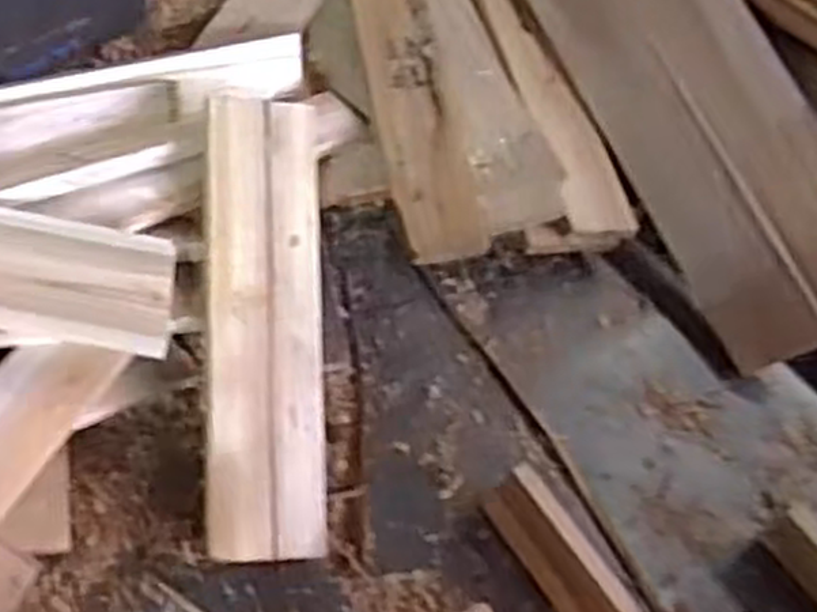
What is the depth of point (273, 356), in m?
0.695
